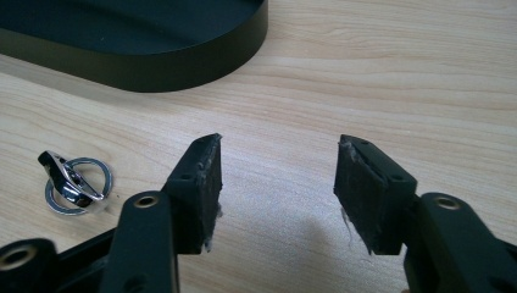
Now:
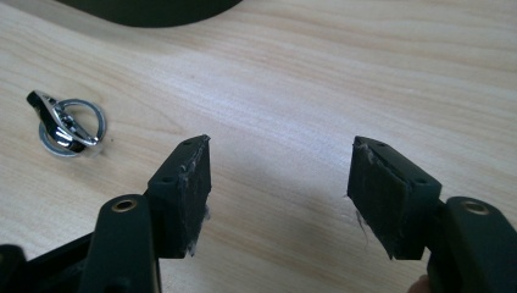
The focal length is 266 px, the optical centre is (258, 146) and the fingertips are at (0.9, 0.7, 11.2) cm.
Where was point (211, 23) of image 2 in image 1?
[214, 86]
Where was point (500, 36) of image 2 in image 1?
[479, 80]
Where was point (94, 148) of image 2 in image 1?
[100, 203]
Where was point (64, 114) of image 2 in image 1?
[72, 171]
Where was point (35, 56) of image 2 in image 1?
[50, 123]
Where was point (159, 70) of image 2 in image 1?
[166, 128]
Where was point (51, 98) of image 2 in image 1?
[61, 158]
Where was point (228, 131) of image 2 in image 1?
[235, 181]
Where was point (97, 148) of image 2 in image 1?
[103, 203]
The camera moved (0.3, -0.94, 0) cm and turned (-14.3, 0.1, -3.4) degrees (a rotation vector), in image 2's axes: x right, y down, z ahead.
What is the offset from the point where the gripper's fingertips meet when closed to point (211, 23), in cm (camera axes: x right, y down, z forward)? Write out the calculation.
In image 1: (214, 86)
Lens distortion: small
With the camera's turn undone = (214, 86) rotated by (14.3, -0.1, 3.4) degrees = (215, 8)
Disparity in y = 8 - 23 = -15 px
Pixels from centre = 8 - 146 = -138 px
Depth = (focal length × move down - pixels from centre × move ahead) / disparity = (266 × (-0.94) - (-138) × 0) / (-15) = (-250.04 - 0) / (-15) = -250.04 / (-15) = 16.7 cm
Right of the camera = (x - centre x) × depth / focal length = (211 - 258) × 16.7 / 266 = -3.0 cm
Down from the camera = (y - centre y) × depth / focal length = (23 - 146) × 16.7 / 266 = -7.7 cm
From the fingertips = (right, down, depth) - fingertips = (-3.0, -7.7, 16.7) - (0.9, 0.7, 11.2) = (-3.9, -8.4, 5.5) cm
Between the fingers? no
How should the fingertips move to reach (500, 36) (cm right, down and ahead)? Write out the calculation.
In image 1: (479, 80)
Lens distortion: small
With the camera's turn undone = (479, 80) rotated by (14.3, -0.1, 3.4) degrees = (505, 19)
Disparity in y = 19 - 36 = -17 px
Pixels from centre = 19 - 146 = -127 px
Depth = (focal length × move down - pixels from centre × move ahead) / disparity = (266 × (-0.94) - (-127) × 0) / (-17) = (-250.04 - 0) / (-17) = -250.04 / (-17) = 14.7 cm
Right of the camera = (x - centre x) × depth / focal length = (500 - 258) × 14.7 / 266 = 13.4 cm
Down from the camera = (y - centre y) × depth / focal length = (36 - 146) × 14.7 / 266 = -6.1 cm
From the fingertips = (right, down, depth) - fingertips = (13.4, -6.1, 14.7) - (0.9, 0.7, 11.2) = (12.5, -6.8, 3.5) cm
Between the fingers? no
